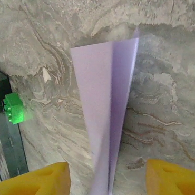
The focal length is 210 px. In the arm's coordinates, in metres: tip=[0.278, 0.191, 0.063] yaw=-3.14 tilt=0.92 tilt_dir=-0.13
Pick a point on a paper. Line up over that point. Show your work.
Paper: pixel (105, 92)
Spot straight below the gripper: (171, 135)
Gap right in the image: about -0.058 m
Gap up in the image: about 0.012 m
Image right, in the arm's axes = (cos(yaw), sin(yaw)) = (cos(-3.14), sin(-3.14)) = (-1.000, -0.002)
Image up, in the arm's axes = (-sin(yaw), cos(yaw)) = (0.002, -1.000)
Move = gap right * image right + gap up * image up = -0.058 * (-1.000, -0.002) + 0.012 * (0.002, -1.000) = (0.058, -0.012) m
Goal = tip + move = (0.278, 0.191) + (0.058, -0.012) = (0.336, 0.179) m
Distance to move = sqrt(0.058^2 + (-0.012)^2) = 0.059 m
Lined up before the move (within 0.02 m)? 0.059 >= 0.02, so no
